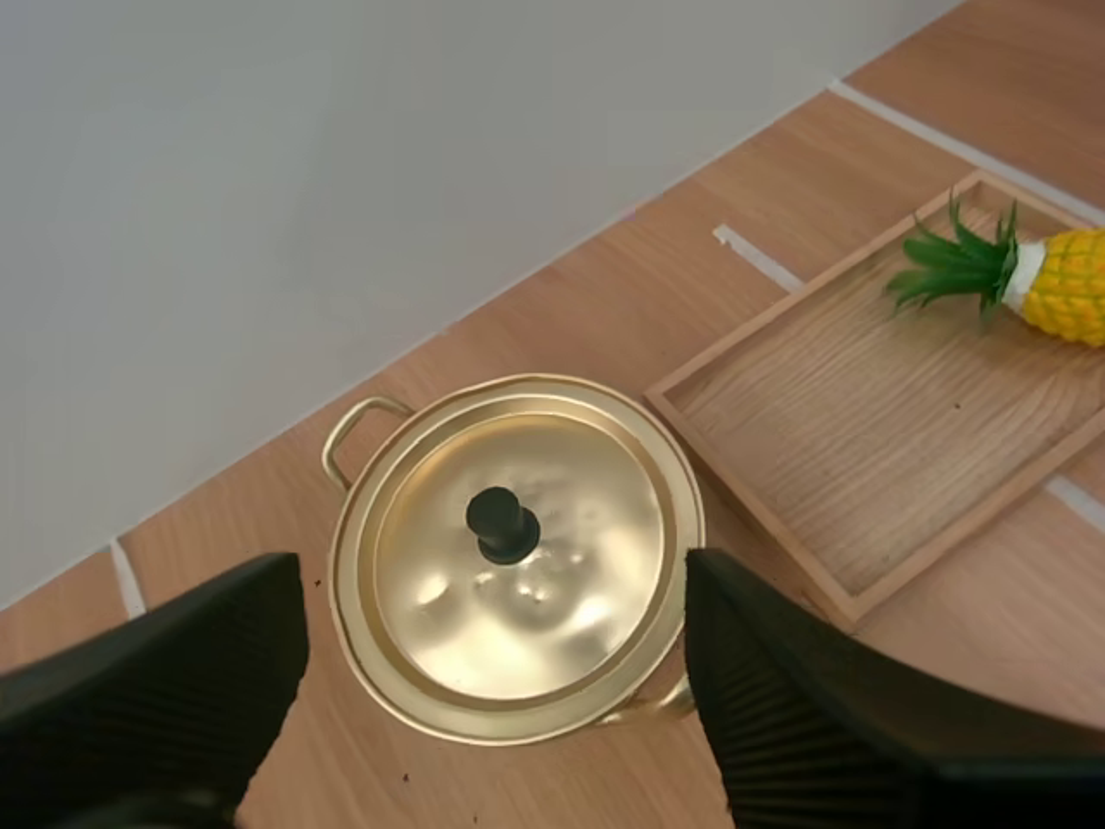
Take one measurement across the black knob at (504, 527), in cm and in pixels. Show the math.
Actual size ≈ 3.4 cm
Edge pixels: (485, 488), (521, 559)
Size in pixels = sqrt((521 - 485)^2 + (559 - 488)^2) = 80 px
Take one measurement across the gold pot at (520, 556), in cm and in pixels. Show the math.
Actual size ≈ 16.7 cm
Edge pixels: (507, 378), (526, 742)
Size in pixels = sqrt((526 - 507)^2 + (742 - 378)^2) = 364 px
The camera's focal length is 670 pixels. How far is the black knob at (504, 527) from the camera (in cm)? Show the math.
Depth = focal length * actual size / size in pixels = 670 * 3.4 / 80 = 28.5 cm
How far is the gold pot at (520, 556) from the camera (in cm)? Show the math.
Depth = focal length * actual size / size in pixels = 670 * 16.7 / 364 = 30.7 cm
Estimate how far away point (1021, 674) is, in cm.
29.0
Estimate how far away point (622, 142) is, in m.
0.447
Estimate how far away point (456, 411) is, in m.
0.337
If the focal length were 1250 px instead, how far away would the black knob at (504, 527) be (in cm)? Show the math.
Depth = focal length * actual size / size in pixels = 1250 * 3.4 / 80 = 53.1 cm
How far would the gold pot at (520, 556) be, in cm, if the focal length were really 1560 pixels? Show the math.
Depth = focal length * actual size / size in pixels = 1560 * 16.7 / 364 = 71.6 cm
